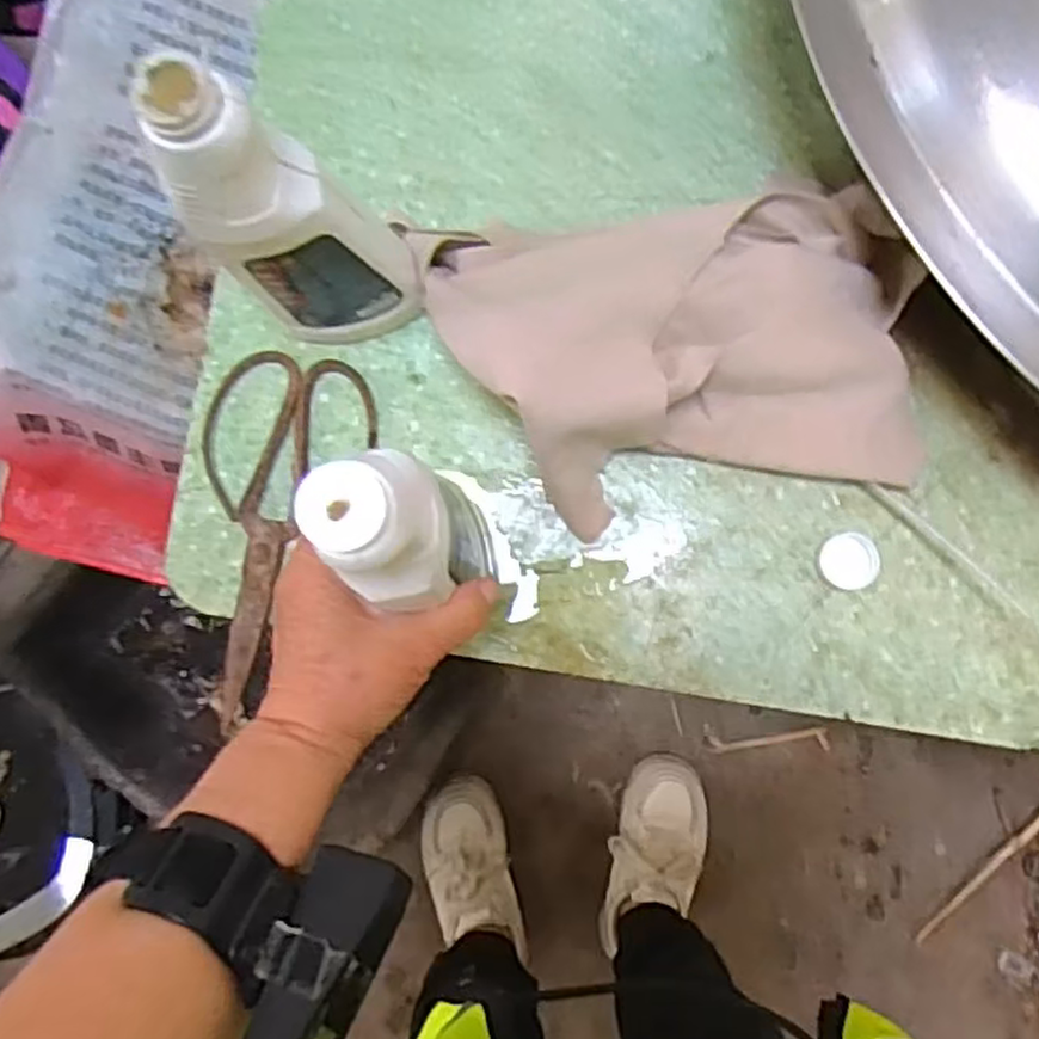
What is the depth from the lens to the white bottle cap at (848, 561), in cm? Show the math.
Edges: (816, 561), (881, 561)
Real size parallel to the image plane ≈ 3.5 cm
Size in the image = 881 − 816 = 65 px
Focal length ≈ 880 px
Depth = focal length × real size / size in the image = 880 × 3.5 / 65 = 47.4 cm
